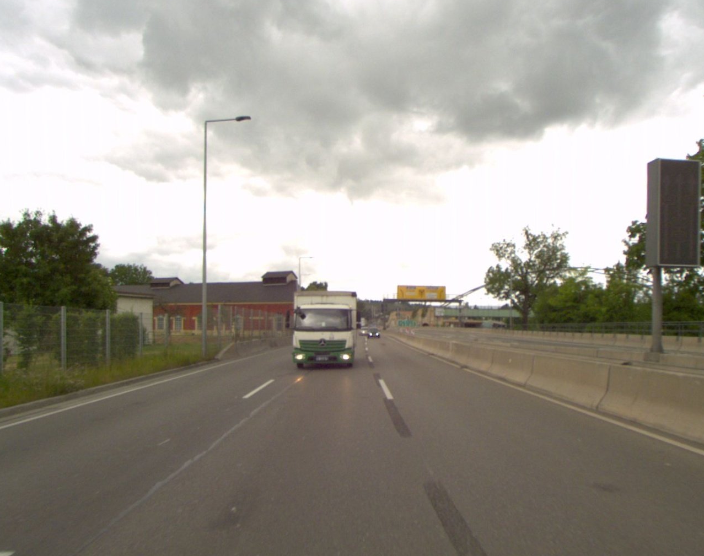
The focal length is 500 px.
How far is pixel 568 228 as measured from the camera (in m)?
70.5

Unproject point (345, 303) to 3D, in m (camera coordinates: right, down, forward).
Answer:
(-0.25, 1.12, 20.31)

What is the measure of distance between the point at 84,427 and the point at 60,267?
1966 centimetres

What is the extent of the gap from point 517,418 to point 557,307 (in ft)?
164

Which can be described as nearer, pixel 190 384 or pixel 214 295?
pixel 190 384

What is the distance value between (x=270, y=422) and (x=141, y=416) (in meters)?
2.71

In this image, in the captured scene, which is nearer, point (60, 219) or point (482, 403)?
point (482, 403)

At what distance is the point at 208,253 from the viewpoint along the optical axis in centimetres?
2328

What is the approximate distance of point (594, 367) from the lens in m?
8.94

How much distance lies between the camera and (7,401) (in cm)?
991

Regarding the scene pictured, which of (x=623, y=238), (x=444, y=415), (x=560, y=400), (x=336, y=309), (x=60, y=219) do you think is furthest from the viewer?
(x=623, y=238)

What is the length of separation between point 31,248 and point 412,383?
904 inches

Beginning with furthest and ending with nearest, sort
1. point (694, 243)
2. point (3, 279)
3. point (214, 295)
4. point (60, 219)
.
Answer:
point (214, 295), point (60, 219), point (3, 279), point (694, 243)

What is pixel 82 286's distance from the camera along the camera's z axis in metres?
26.7

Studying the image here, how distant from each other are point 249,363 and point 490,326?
170 ft

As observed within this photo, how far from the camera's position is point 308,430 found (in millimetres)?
8114

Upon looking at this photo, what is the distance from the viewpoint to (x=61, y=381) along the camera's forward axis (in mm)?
11878

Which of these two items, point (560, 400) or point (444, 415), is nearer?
point (444, 415)

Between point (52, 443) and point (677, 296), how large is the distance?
4514 cm

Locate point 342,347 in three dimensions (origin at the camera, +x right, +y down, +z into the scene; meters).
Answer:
(-0.35, 2.65, 18.65)

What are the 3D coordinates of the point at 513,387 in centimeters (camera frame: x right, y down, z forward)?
(403, 275, 1221)

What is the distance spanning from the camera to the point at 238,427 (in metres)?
8.56

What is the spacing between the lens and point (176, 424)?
8844 mm
